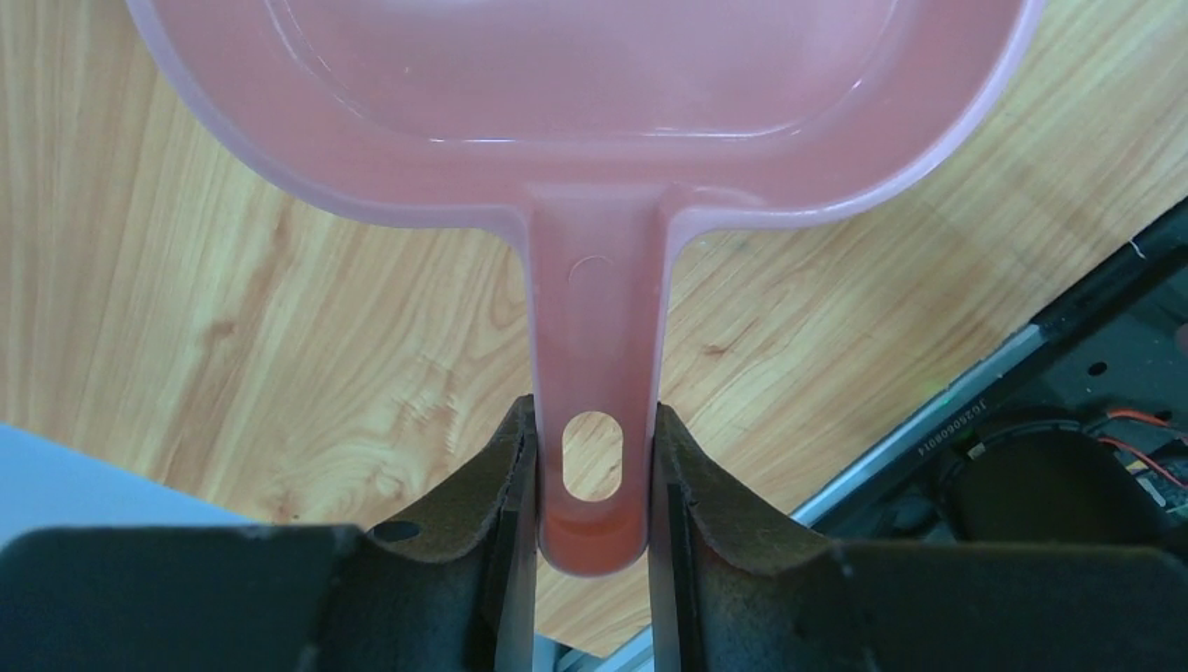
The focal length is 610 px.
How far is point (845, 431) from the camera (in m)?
0.258
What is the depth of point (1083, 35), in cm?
17.1
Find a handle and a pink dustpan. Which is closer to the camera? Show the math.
Handle: at (596, 231), depth ≈ 10.5 cm
Pink dustpan: at (591, 126), depth ≈ 12.5 cm
Depths: 10.5 < 12.5
Closer to the camera: handle
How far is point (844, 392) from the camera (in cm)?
24.6
